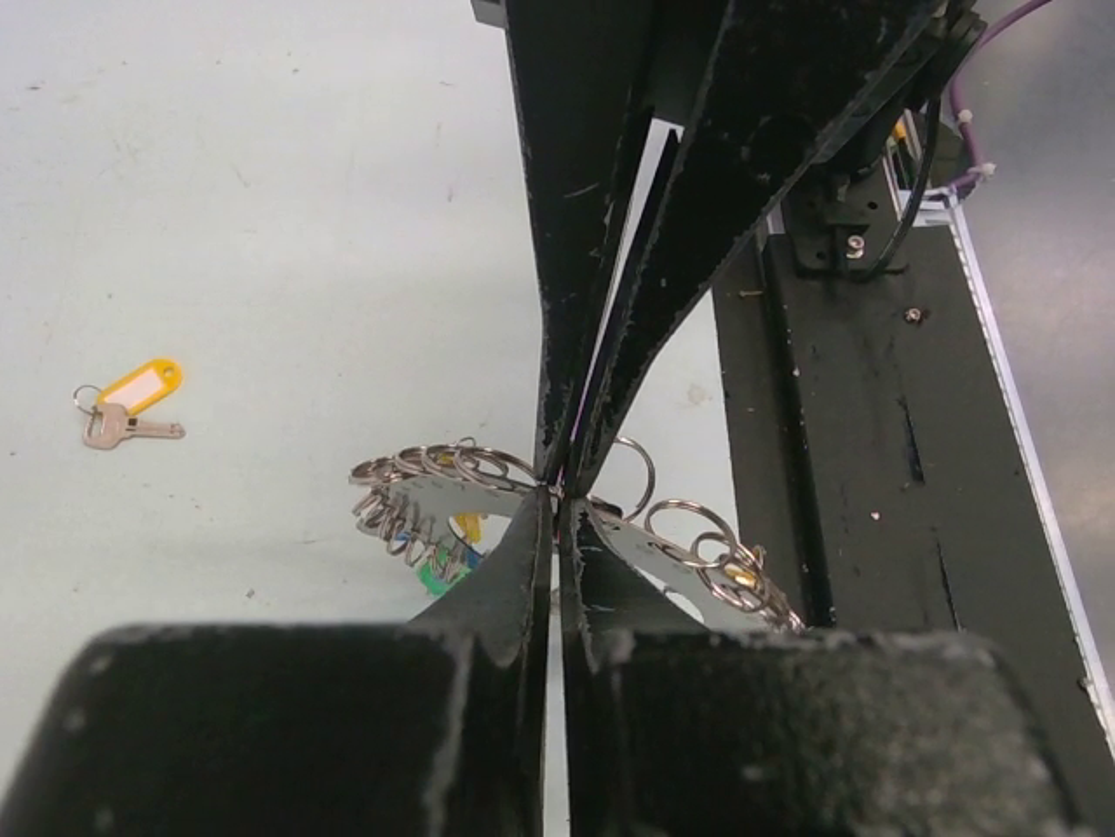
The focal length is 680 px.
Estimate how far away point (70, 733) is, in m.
0.032
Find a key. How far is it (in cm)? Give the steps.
Location: (117, 426)
Opposite edges: (86, 426), (180, 426)
Span in pixels = 180 - 86 = 94 px
Real span: about 5.4 cm
Depth = focal length * real span / span in pixels = 680 * 5.4 / 94 = 39.1 cm
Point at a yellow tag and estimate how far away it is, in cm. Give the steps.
Location: (157, 379)
Opposite edges: (116, 403), (178, 366)
Span in pixels = sqrt((178 - 116)^2 + (403 - 366)^2) = 72 px
Real span: about 3.9 cm
Depth = focal length * real span / span in pixels = 680 * 3.9 / 72 = 36.8 cm
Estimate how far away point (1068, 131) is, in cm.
47.4
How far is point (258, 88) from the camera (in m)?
0.483
